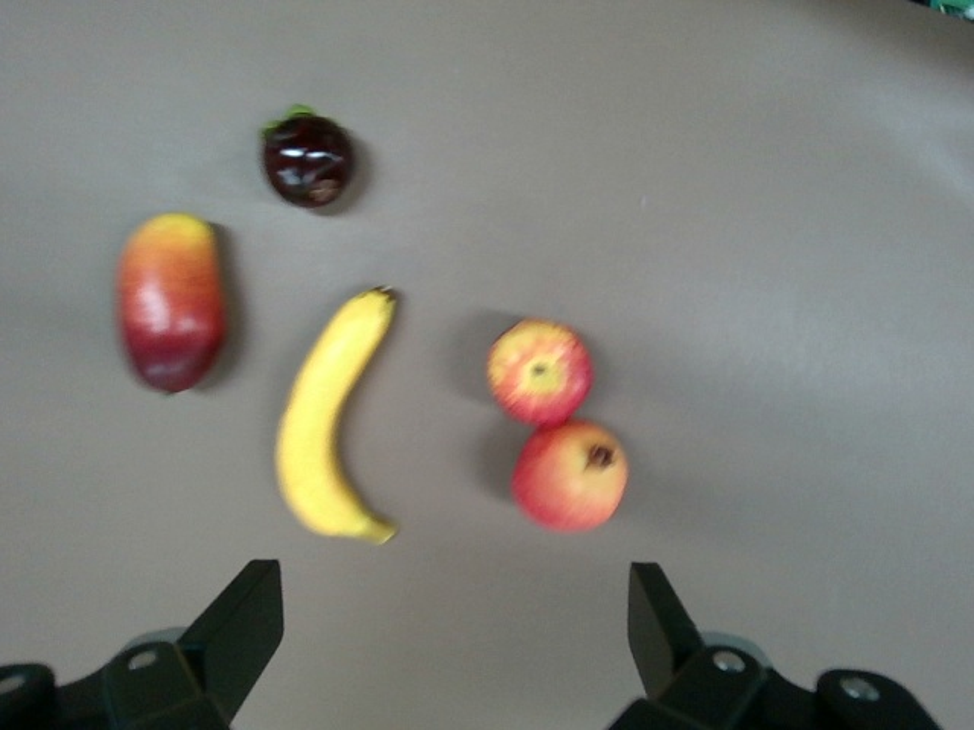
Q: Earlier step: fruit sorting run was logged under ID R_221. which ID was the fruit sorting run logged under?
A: R_221
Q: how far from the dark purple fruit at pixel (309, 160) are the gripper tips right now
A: 30.5cm
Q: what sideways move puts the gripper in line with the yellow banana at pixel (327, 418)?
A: left: 10.5cm
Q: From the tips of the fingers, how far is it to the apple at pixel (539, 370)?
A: 23.0cm
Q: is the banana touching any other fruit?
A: No, the banana isn't touching any other fruit.
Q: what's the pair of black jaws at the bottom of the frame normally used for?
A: gripping and picking up objects
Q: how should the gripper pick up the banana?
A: grip gently across the middle
